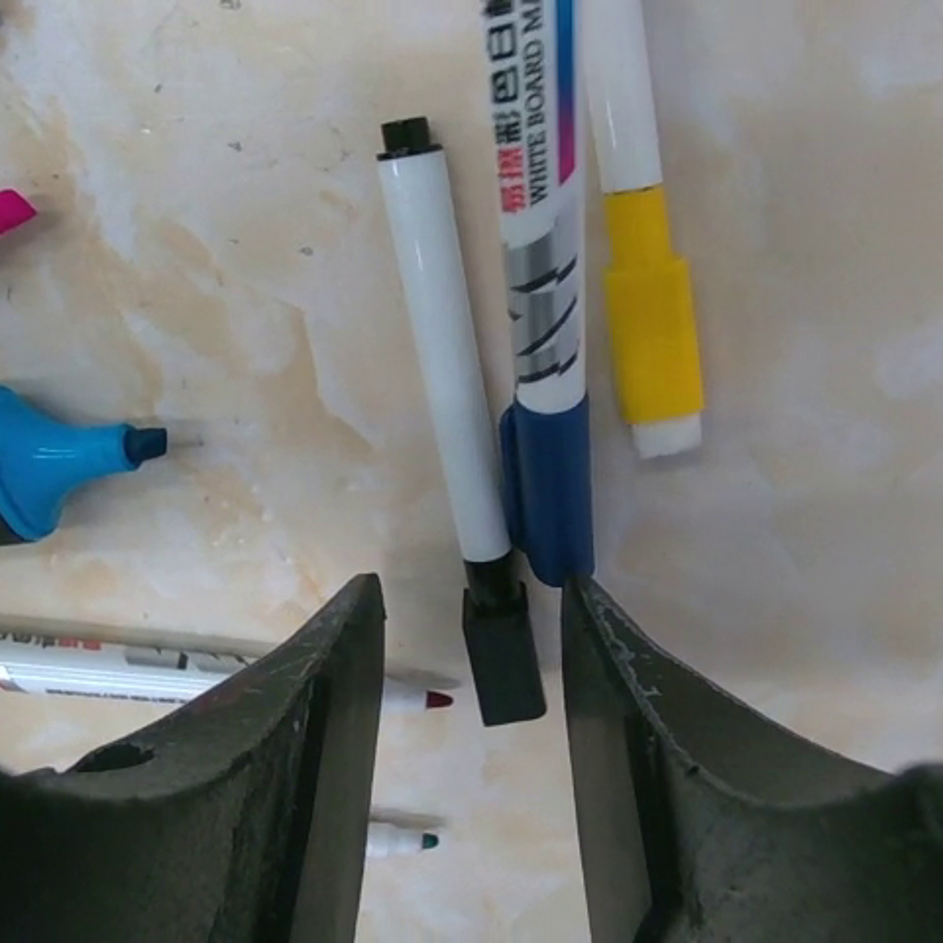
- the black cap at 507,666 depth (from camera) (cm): 15.4
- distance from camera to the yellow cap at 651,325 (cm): 13.0
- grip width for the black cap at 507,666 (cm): 1.2
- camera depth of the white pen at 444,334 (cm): 13.2
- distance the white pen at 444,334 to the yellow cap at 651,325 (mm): 32
